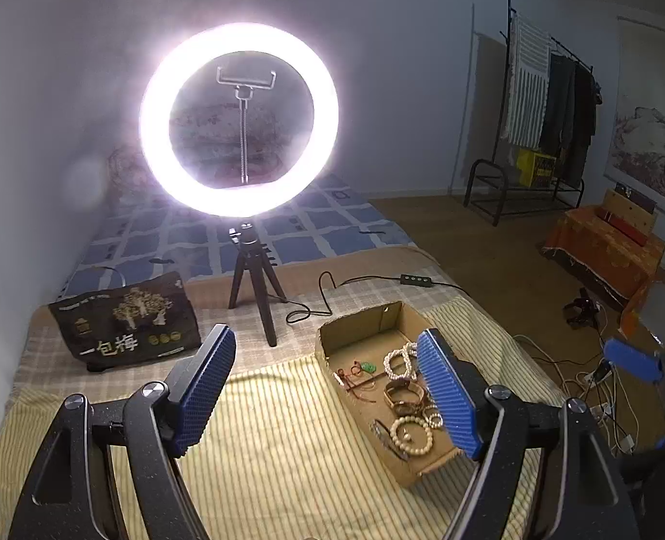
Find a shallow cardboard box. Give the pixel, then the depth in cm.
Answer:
(361, 325), 48.1 cm

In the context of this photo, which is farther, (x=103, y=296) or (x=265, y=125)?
(x=265, y=125)

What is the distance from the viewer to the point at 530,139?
1648 millimetres

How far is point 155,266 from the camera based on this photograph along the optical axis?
2.158 ft

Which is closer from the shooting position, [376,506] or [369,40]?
[376,506]

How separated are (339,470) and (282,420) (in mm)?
105

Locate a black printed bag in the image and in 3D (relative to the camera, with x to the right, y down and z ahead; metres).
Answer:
[129,325], at (-0.312, 0.091, 0.379)

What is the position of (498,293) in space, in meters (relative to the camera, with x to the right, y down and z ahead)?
(0.746, 0.112, 1.194)

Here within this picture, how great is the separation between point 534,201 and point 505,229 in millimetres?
945

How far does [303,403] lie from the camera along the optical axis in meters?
0.392

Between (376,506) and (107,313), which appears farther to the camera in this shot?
(107,313)

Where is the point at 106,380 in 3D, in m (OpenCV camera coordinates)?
(-0.368, 0.189, 0.362)

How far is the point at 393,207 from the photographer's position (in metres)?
1.917

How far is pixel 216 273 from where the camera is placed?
0.653 metres

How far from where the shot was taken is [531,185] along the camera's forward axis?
1803 millimetres

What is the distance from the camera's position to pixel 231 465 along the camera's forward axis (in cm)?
30.1

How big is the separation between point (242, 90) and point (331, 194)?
2.797 ft

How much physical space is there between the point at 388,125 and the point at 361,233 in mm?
1224

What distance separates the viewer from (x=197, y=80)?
270 millimetres

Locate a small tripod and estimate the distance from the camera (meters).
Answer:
[257,286], 0.464 meters
